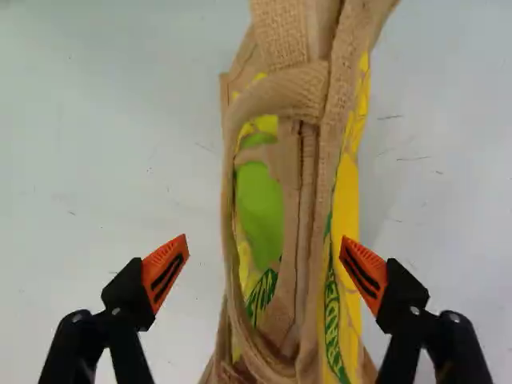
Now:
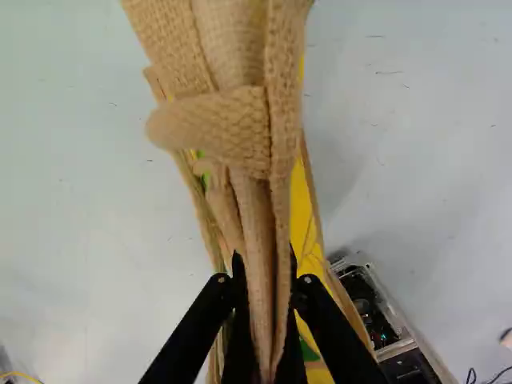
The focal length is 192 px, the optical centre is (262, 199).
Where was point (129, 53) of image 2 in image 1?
[86, 157]
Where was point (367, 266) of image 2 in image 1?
out of view
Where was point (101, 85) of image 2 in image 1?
[57, 193]
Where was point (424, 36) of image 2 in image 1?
[462, 108]
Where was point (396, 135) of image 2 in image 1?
[436, 232]
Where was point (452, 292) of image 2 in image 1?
out of view
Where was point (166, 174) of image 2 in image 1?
hidden
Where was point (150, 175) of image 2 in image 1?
hidden
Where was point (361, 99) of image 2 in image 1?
[383, 191]
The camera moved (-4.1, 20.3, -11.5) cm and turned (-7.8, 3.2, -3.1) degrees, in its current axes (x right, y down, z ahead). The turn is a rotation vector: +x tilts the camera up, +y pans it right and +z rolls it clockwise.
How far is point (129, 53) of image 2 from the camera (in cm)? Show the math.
Same point in image 1: (86, 157)
Lens distortion: small
With the camera's turn undone = (86, 157) rotated by (7.8, -3.2, 3.1) degrees = (60, 114)
Parallax in x = 60 − 129 = -69 px
Pixels from centre = 60 − 262 = -202 px
Depth = (focal length × move right − pixels from centre × move ahead) ÷ parallax = (192 × (-4.1) − (-202) × (-11.5)) ÷ (-69) = (-787.2 − 2323) ÷ (-69) = -3110.2 ÷ (-69) = 45.1 cm
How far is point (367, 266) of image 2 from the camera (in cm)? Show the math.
Same point in image 1: out of view, so can't triangulate
Depth by eye ≈ 52.1 cm
